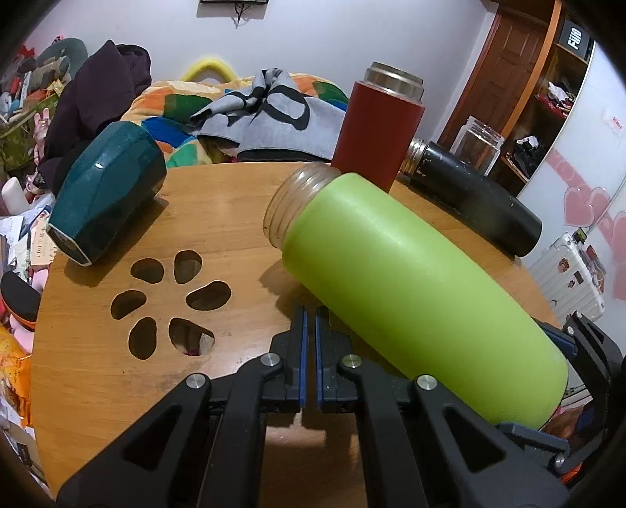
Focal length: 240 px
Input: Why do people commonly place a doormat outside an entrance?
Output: People commonly use a doormat so that visitors may wipe dirt and moisture from their shoes before entering.
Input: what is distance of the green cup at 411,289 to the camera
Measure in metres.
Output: 0.084 metres
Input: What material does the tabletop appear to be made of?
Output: Wood or a wood-like material
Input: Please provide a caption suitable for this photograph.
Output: A robotic gripper faces a round table bearing several bottles and cups in a cluttered room.
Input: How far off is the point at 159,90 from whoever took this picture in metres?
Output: 0.474 metres
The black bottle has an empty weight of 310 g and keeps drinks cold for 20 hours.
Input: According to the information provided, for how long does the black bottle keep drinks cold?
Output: The black bottle keeps drinks cold for 20 hours.
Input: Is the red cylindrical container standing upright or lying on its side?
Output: The red cylindrical container is standing upright.
